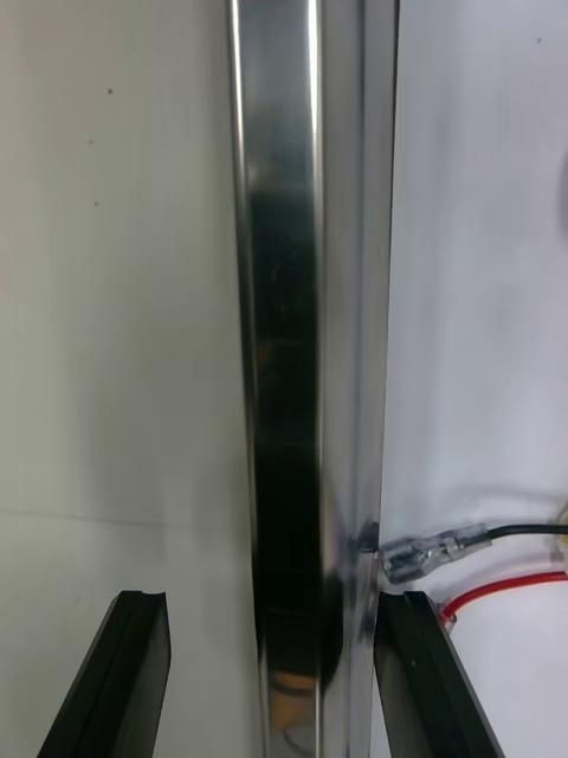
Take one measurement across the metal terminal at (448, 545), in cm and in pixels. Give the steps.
Actual span ≈ 2.3 cm
Edges: (383, 567), (487, 533)
Span in the image = sqrt((487 - 383)^2 + (567 - 533)^2) = 109 px
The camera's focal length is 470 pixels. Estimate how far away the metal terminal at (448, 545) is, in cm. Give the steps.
Depth = focal length * actual span / span in the image = 470 * 2.3 / 109 = 9.9 cm
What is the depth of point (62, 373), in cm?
10.1
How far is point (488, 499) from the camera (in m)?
0.096
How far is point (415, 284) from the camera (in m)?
0.085
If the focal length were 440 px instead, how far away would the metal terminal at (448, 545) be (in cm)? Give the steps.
Depth = focal length * actual span / span in the image = 440 * 2.3 / 109 = 9.3 cm
